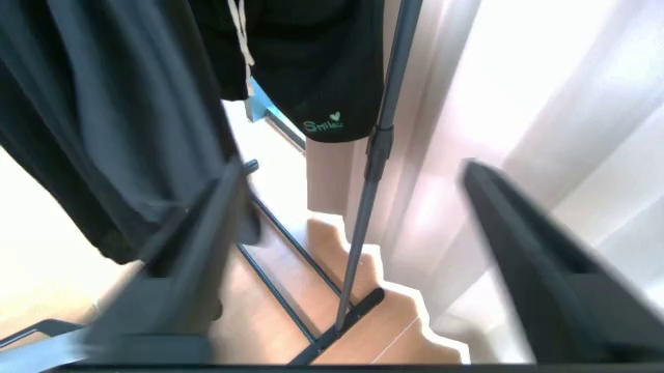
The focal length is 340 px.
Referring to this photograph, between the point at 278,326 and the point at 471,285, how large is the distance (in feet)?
1.94

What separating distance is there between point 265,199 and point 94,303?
0.64 meters

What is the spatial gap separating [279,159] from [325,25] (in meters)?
0.95

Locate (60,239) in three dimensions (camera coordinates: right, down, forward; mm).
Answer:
(-901, 176, 1102)

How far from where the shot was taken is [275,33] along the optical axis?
0.59 m

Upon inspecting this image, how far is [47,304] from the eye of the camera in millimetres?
977

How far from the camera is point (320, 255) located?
1.20 meters

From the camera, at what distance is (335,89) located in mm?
606

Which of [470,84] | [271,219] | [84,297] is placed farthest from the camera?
[271,219]

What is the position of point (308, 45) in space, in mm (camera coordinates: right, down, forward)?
(-39, -254, 596)

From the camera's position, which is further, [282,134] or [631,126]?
[282,134]

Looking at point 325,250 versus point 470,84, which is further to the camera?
point 325,250

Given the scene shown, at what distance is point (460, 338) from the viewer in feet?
3.24

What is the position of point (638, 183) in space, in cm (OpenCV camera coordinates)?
(41.2, -0.5, 44.2)

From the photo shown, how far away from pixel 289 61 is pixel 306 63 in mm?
33

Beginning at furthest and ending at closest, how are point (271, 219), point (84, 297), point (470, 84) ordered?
point (271, 219), point (84, 297), point (470, 84)

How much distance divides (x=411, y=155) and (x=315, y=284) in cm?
58.7

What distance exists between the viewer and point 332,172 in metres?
1.04

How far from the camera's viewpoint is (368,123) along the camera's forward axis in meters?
0.65

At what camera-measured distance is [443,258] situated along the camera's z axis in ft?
2.86

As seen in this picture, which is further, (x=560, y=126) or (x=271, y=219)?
(x=271, y=219)

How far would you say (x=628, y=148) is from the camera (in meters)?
0.43

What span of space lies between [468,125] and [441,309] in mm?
598
